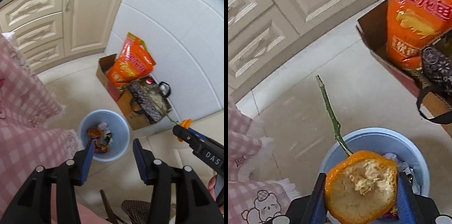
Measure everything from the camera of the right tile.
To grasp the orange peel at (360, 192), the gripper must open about 4 cm.
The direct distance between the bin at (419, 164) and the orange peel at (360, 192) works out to 39 cm.
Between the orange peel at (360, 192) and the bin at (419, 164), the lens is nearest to the orange peel.
